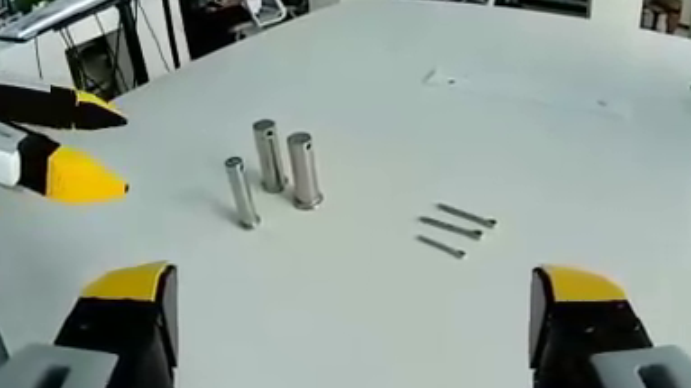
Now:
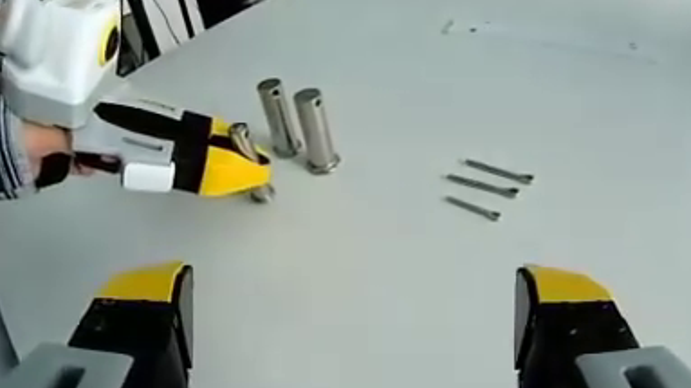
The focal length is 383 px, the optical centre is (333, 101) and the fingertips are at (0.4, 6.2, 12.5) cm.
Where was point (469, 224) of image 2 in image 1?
[438, 261]
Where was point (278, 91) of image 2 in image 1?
[272, 132]
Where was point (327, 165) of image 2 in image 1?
[312, 201]
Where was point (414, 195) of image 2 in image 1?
[390, 234]
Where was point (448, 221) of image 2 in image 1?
[419, 258]
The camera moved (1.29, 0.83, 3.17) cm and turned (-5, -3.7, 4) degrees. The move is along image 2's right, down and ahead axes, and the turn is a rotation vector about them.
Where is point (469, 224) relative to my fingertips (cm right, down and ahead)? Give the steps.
Match in image 1: (438, 261)
Lens distortion: too large to triangulate
Estimated depth ≈ 22.5 cm
Right of the camera ≈ 8.6 cm
Down from the camera ≈ 7.8 cm
From the fingertips = (right, down, depth) − fingertips = (8.6, 7.8, 22.5) − (0.4, 6.2, 12.5) = (8.2, 1.6, 10.0) cm
Between the fingers? no
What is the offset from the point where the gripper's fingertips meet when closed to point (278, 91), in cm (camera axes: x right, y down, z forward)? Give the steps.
Match in image 1: (272, 132)
Lens distortion: small
Without the rotation = (272, 132) rotated by (5, 3.7, -4) degrees = (298, 102)
Parallax in x = 298 − 278 = 20 px
Pixels from centre = 298 − 333 = -35 px
Depth = (focal length × move right − pixels from centre × move ahead) / parallax = (383 × 1.29 − (-35) × 3.17) / 20 = (494.07 − (-110.95)) / 20 = 605.02 / 20 = 30.3 cm
Right of the camera = (x − centre x) × depth / focal length = (278 − 333) × 30.3 / 383 = -4.4 cm
Down from the camera = (y − centre y) × depth / focal length = (91 − 101) × 30.3 / 383 = -0.8 cm
From the fingertips = (right, down, depth) − fingertips = (-4.4, -0.8, 30.3) − (0.4, 6.2, 12.5) = (-4.8, -7.0, 17.8) cm
Between the fingers? no
